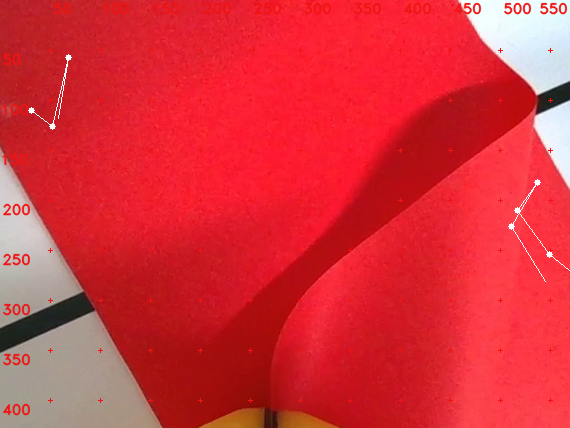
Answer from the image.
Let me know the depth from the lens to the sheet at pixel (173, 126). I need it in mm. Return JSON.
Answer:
{"value_mm": 101}
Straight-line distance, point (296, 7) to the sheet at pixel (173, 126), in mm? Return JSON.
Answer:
{"value_mm": 36}
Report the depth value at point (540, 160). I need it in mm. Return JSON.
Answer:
{"value_mm": 117}
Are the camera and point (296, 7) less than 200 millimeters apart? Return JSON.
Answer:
{"value": true}
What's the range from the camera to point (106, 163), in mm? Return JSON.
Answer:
{"value_mm": 97}
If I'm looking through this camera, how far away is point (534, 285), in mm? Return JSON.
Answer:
{"value_mm": 113}
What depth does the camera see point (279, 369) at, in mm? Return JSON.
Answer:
{"value_mm": 98}
